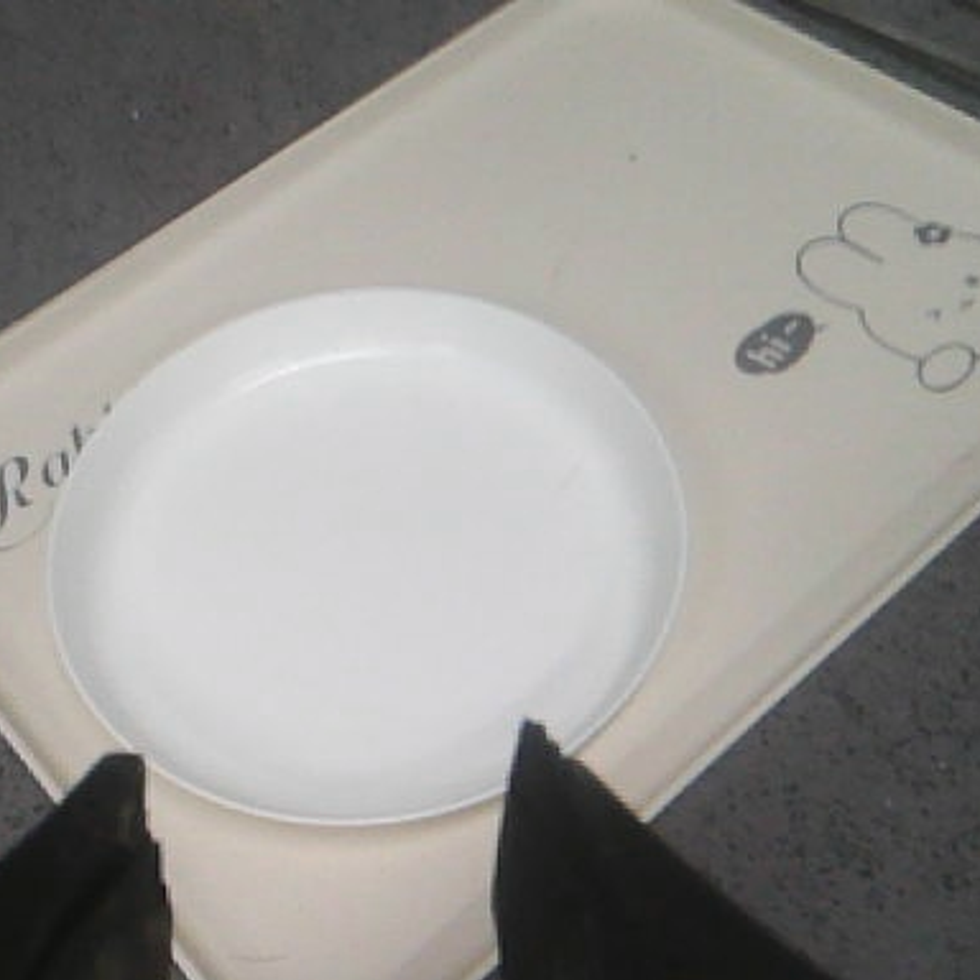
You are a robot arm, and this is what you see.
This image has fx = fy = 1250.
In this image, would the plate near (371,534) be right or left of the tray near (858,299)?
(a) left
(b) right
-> (a) left
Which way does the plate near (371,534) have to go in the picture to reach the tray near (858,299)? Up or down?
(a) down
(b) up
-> (b) up
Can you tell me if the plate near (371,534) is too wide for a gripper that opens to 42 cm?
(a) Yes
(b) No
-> (b) No
